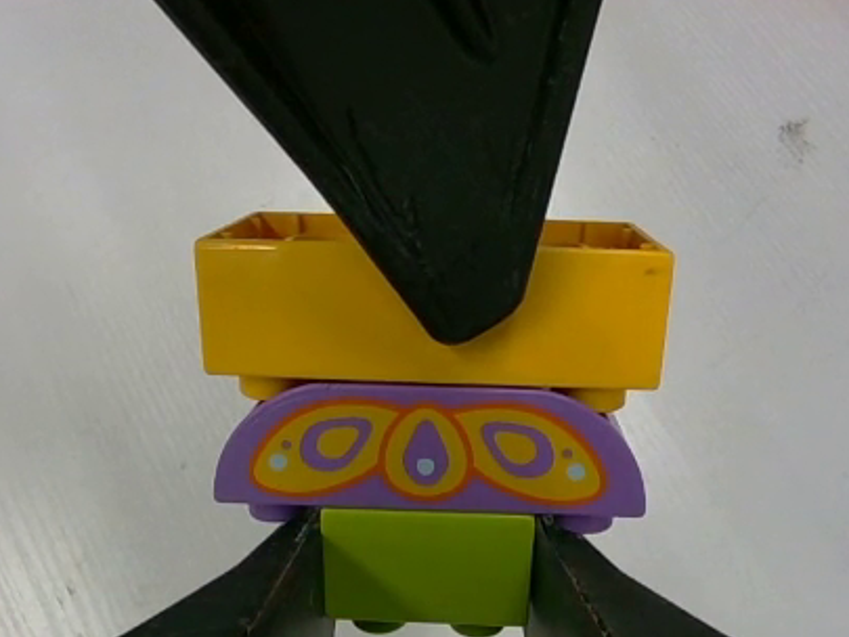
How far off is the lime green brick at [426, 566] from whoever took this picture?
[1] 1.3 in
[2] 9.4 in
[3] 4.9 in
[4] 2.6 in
3
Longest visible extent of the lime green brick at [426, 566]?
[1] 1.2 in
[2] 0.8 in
1
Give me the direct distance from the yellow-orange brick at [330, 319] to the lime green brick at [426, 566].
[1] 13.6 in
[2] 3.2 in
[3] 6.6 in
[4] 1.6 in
4
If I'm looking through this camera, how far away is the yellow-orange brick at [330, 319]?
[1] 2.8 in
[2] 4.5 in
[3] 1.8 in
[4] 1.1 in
2
